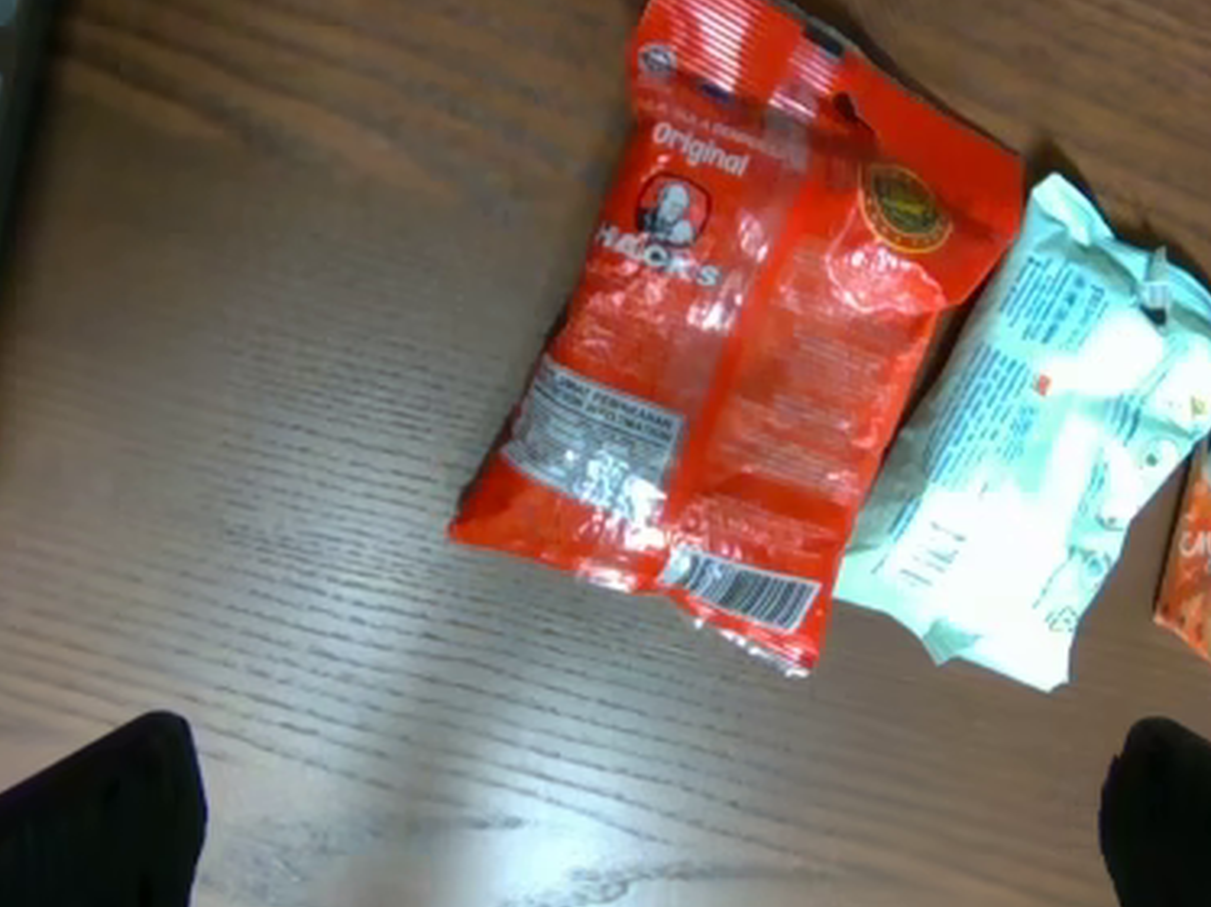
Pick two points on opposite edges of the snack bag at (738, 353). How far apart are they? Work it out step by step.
Real span: about 15.1 cm
Opposite edges: (647, 592), (855, 51)
Span in pixels = sqrt((855 - 647)^2 + (592 - 51)^2) = 580 px
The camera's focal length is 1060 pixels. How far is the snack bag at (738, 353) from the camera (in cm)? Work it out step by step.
Distance from the camera = focal length * real span / span in pixels = 1060 * 15.1 / 580 = 27.6 cm
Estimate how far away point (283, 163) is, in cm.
27.9
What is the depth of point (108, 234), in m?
0.279
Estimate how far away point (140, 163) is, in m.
0.276
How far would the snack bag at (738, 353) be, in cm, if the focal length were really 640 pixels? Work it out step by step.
Distance from the camera = focal length * real span / span in pixels = 640 * 15.1 / 580 = 16.7 cm
